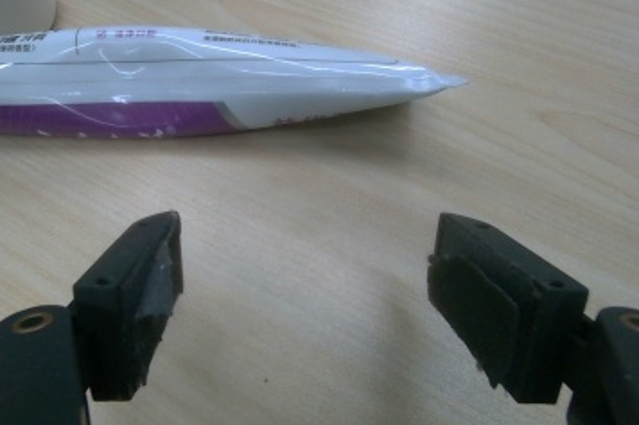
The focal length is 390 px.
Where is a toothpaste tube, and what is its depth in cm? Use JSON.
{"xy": [162, 86], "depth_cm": 13.0}
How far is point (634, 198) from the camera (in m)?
0.135
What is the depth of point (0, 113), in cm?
13.3
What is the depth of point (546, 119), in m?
0.150
